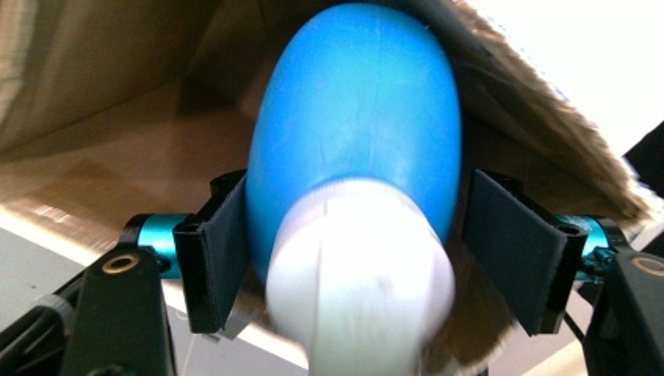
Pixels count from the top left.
Prompt: Is the surface at (141, 303) at a shallower depth than the surface at (49, 93)?
Response: yes

Prompt: what is distance of the bottle at (356, 133) to the camera
I need it in cm. Leave out the unit.
Response: 7.0

Prompt: Would you say the surface at (520, 152) or the surface at (44, 321) is farther from the camera?
Response: surface at (520, 152)

Prompt: Judging from the image, how far is the surface at (19, 39) from the bottle at (356, 133)? I need it in cm. Leave out the unit.
Response: 7.9

Prompt: Which would the camera see as farther away: the surface at (19, 39) or the surface at (86, 329)?
Response: surface at (19, 39)

Prompt: How far is the surface at (86, 329) to the surface at (141, 303)? I need it in cm. Leave out the unit.
Response: 0.8

